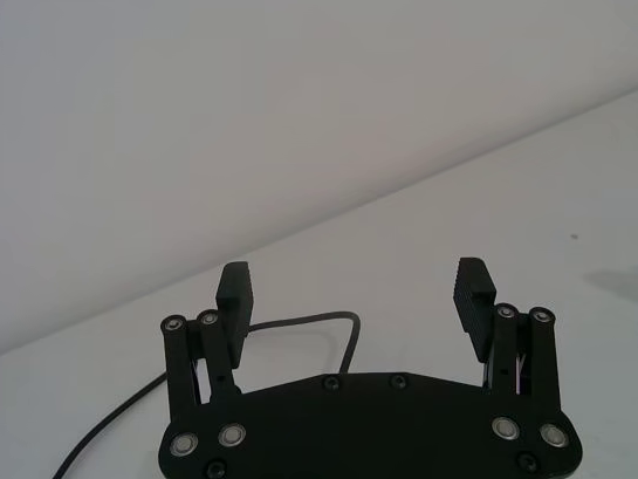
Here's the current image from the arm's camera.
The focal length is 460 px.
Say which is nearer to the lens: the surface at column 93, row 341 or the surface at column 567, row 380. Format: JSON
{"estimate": "surface at column 567, row 380"}

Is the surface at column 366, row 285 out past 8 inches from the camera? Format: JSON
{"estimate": true}

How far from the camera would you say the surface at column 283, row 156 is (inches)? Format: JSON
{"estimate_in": 17.3}

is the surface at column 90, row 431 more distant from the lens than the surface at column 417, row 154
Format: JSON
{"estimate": false}

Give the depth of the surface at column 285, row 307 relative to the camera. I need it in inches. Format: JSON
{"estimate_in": 16.2}

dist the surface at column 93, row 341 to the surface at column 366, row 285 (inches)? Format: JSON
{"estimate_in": 9.9}

